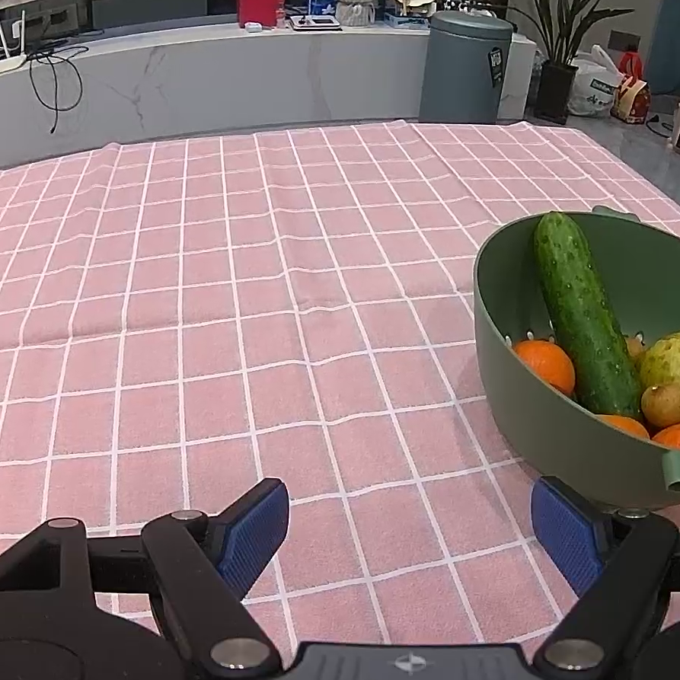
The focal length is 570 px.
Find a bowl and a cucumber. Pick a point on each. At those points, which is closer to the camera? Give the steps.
Bowl: at (666, 286), depth ≈ 35.3 cm
Cucumber: at (590, 337), depth ≈ 29.7 cm
Comparison: 29.7 < 35.3
Answer: cucumber
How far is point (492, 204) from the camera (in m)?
0.51
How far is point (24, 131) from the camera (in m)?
1.31
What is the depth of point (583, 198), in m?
0.55
